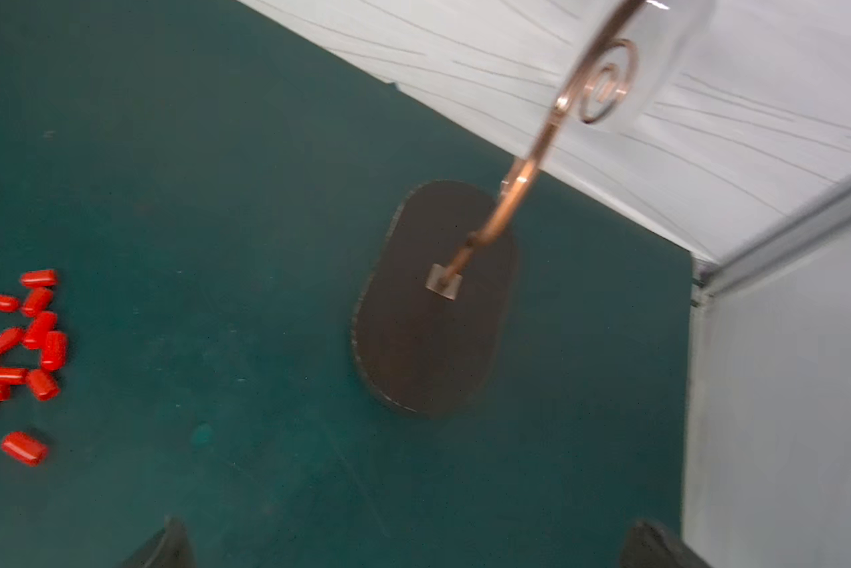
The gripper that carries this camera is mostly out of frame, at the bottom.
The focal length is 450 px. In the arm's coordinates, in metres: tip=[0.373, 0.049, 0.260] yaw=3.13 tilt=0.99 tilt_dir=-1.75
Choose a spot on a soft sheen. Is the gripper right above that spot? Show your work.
Soft sheen: at (7, 376)
Spot straight below the gripper: (305, 562)
Error right in the image ≈ -0.213 m
Error up in the image ≈ 0.101 m
Image right, in the arm's axes = (cos(yaw), sin(yaw)) = (cos(3.13), sin(3.13)) = (-1.000, 0.012)
Image up, in the arm's axes = (-sin(yaw), cos(yaw)) = (-0.012, -1.000)
Move = error right × image right + error up × image up = -0.213 × (-1.000, 0.012) + 0.101 × (-0.012, -1.000) = (0.212, -0.104) m
New position = tip + move = (0.373, 0.049) + (0.212, -0.104) = (0.585, -0.055) m
Distance to move = √(0.212² + (-0.104)²) = 0.236 m
Lined up (within 0.02 m)? 0.236 ≥ 0.02, so no
